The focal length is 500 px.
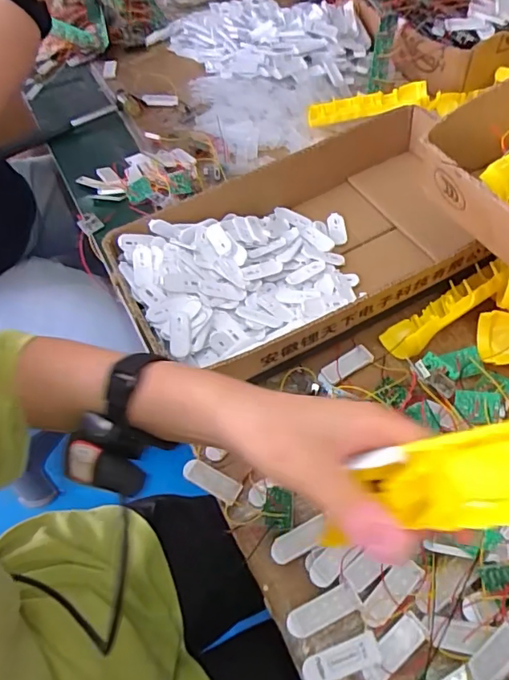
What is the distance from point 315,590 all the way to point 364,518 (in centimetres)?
20.8

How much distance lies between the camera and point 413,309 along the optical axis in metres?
0.531

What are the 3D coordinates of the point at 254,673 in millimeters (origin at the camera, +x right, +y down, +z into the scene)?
(0, 386, 582)

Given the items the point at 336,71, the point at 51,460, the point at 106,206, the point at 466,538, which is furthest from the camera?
the point at 51,460

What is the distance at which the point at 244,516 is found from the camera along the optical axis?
17.36 inches

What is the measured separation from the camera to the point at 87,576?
51.3 centimetres

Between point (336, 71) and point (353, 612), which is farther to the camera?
point (336, 71)

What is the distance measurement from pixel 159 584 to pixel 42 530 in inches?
5.60

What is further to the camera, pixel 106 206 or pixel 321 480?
pixel 106 206

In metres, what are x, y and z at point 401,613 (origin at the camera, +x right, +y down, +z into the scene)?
(0.110, 0.206, 0.377)

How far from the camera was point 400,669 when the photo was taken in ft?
1.187

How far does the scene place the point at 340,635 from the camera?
1.242 feet

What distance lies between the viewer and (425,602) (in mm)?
376

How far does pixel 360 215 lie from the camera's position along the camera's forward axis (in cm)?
61.8

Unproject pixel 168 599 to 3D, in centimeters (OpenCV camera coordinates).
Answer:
(-9.6, 28.8, 55.9)

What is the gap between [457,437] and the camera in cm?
22.4

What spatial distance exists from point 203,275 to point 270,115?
350 mm

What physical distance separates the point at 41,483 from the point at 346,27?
3.632 feet

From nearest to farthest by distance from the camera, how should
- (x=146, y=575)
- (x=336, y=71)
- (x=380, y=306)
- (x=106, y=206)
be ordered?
(x=380, y=306) < (x=146, y=575) < (x=106, y=206) < (x=336, y=71)

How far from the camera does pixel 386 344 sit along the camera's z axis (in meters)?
0.508

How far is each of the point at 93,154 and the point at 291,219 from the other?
391mm

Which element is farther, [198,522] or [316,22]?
[316,22]

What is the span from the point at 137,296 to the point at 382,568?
0.333m
